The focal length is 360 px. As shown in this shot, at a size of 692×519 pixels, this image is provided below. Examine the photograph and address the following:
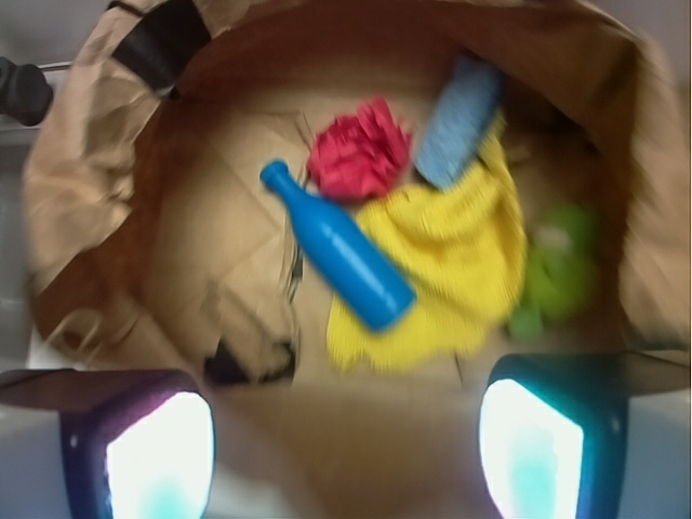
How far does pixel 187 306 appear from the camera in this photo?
0.215 m

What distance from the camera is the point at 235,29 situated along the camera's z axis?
0.181 m

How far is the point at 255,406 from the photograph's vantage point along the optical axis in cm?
20.6

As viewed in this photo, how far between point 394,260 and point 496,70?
0.357 feet

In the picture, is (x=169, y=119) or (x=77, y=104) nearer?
(x=77, y=104)

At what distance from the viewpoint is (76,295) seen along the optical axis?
135 mm

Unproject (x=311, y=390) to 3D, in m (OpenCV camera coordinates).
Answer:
(-0.010, 0.073, 0.206)

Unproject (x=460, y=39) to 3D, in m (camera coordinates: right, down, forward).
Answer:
(0.065, -0.111, 0.168)

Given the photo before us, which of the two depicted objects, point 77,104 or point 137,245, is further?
point 137,245

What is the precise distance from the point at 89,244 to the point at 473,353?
0.636 feet

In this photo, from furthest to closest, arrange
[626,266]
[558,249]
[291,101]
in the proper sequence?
[291,101] → [558,249] → [626,266]

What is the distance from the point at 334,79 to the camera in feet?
0.710

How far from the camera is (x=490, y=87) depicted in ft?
0.572

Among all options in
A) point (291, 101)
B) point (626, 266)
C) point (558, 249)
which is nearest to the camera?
point (626, 266)

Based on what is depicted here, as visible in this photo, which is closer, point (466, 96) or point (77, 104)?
point (77, 104)

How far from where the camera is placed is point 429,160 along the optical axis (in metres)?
0.191

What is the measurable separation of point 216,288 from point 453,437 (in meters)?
0.163

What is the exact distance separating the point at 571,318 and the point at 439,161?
0.108m

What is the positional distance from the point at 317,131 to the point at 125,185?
12.0cm

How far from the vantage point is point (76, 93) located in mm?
129

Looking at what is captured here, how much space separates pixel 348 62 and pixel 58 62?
241 millimetres

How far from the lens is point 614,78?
0.119 meters

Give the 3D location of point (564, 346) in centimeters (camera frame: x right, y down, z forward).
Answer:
(12.9, 4.5, 18.8)
